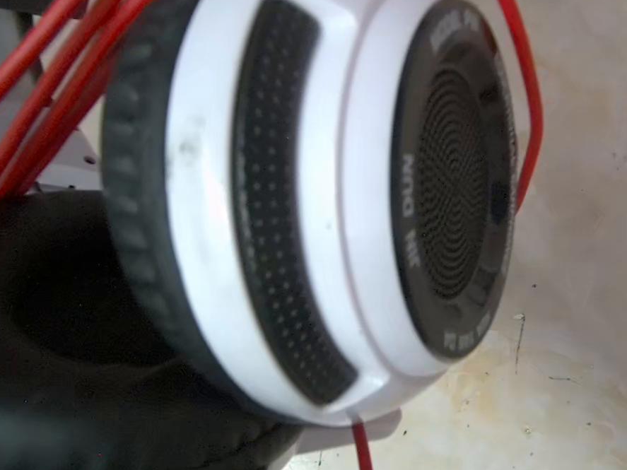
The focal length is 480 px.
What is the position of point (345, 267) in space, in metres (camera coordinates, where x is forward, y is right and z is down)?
(0.069, 0.005, 0.004)

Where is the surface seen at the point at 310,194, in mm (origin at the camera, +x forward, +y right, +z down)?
(68, 0, -5)

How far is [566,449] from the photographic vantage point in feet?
0.850

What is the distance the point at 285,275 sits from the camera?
7.0cm

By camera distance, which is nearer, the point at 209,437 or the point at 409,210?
the point at 409,210

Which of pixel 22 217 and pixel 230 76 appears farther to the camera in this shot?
pixel 22 217

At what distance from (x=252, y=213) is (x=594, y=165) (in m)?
0.302

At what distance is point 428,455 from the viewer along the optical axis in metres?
0.279

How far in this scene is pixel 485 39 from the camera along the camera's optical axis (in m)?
0.088

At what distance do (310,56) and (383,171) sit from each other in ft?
0.060

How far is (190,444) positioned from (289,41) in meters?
0.067

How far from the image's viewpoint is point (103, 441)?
3.33 inches

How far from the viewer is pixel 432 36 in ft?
0.240

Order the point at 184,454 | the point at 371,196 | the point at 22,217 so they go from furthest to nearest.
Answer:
1. the point at 22,217
2. the point at 184,454
3. the point at 371,196

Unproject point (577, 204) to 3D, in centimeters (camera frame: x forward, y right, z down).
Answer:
(29.0, 17.4, -1.9)

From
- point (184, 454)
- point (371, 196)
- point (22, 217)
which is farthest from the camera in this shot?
point (22, 217)

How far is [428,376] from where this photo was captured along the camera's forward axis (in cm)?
8.5

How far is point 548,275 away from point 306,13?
0.878ft

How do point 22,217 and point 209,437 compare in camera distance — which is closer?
point 209,437

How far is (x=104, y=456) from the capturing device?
84 millimetres

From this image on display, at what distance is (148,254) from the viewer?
75mm

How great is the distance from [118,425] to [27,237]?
5.6 centimetres

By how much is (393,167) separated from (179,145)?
0.029m
